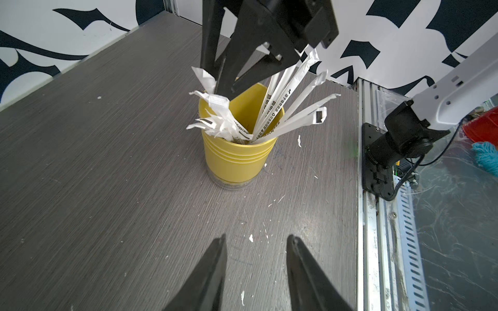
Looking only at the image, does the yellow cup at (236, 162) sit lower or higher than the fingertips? The yellow cup at (236, 162) is higher in the image.
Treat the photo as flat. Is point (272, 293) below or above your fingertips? In the photo, point (272, 293) is below the fingertips.
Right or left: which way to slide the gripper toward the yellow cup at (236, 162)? To center on the yellow cup at (236, 162), the arm must translate left.
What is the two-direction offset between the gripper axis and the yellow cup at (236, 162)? The sideways and vertical offset from the gripper's axis to the yellow cup at (236, 162) is 24 mm to the left and 33 mm down.
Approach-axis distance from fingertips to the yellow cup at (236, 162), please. The forward offset of the yellow cup at (236, 162) from the gripper's fingertips along the gripper's pointing direction is 139 mm.
